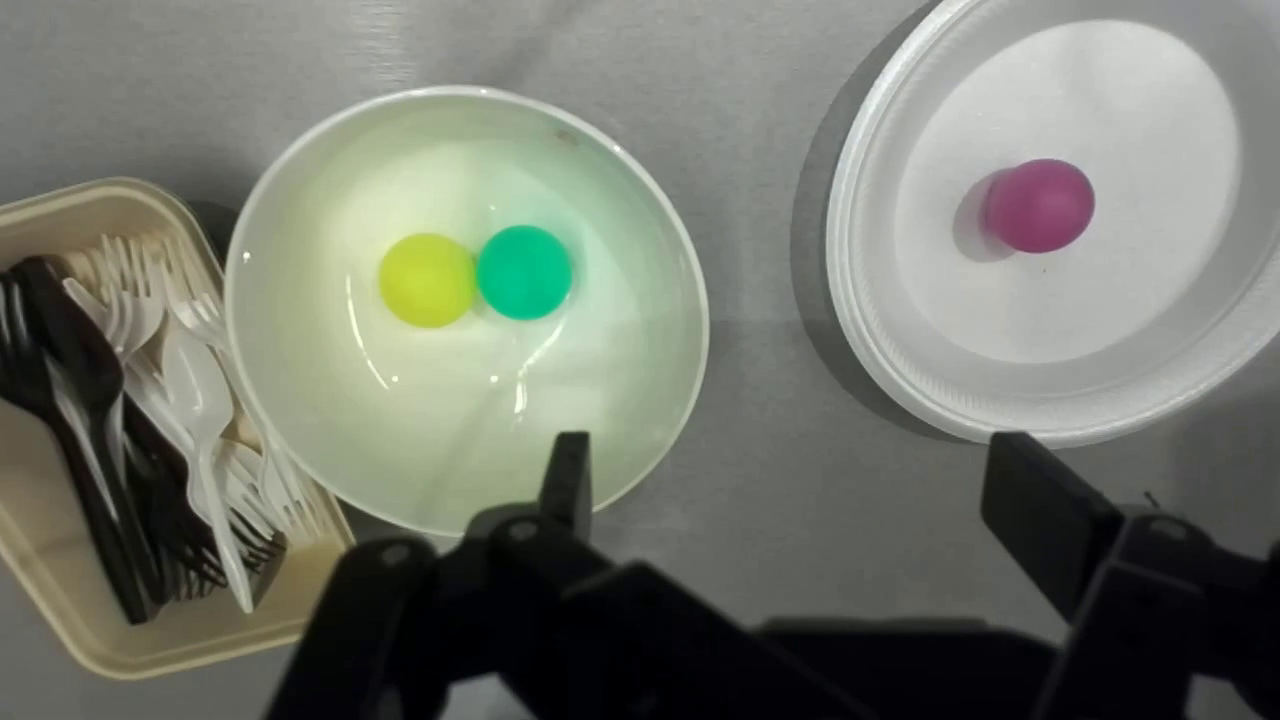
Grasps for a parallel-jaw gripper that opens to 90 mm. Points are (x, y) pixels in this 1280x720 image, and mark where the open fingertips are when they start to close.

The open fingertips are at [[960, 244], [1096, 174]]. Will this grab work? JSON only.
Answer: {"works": true}

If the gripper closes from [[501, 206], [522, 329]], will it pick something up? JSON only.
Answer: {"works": true}

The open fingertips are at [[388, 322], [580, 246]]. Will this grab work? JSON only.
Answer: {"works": true}

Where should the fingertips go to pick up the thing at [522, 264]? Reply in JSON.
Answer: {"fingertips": [[395, 327], [568, 223]]}

